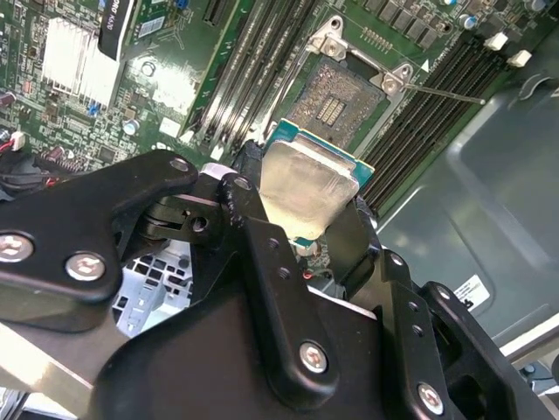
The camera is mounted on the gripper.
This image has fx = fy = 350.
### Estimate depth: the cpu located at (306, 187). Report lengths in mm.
Maybe 144 millimeters.

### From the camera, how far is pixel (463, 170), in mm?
The camera is 236 millimeters from pixel (463, 170).

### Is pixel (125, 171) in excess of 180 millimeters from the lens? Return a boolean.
False

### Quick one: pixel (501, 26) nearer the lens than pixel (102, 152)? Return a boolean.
True

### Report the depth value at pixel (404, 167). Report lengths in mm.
Its depth is about 266 millimeters.

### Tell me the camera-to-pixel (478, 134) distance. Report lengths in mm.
About 240 millimeters from the camera.

